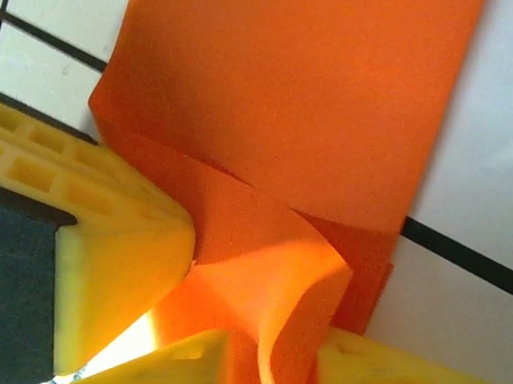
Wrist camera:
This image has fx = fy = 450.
How far is the thin bright orange paper sheet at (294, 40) from the end of the gripper fingers?
1. 64.1 centimetres
2. 30.5 centimetres
3. 14.5 centimetres
4. 6.9 centimetres
4
